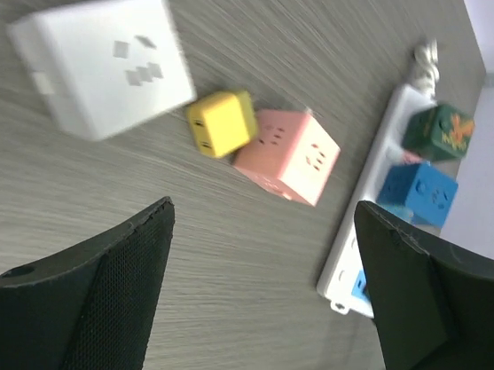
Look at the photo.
**If the gripper ignored the item closer to the image's bottom edge, which of the strip or the white cube adapter would it pick?**
the white cube adapter

**To slide the strip toward the white cube adapter, which way do I push it, left or right, from the camera's view?**
left

**Is the strip farther from the right or left edge of the photo?**
left

**To touch the strip, would the camera have to travel farther than the white cube adapter is from it?**
yes

**Could a small leftward step, from the camera's view, help line the gripper up with the white cube adapter?**
yes

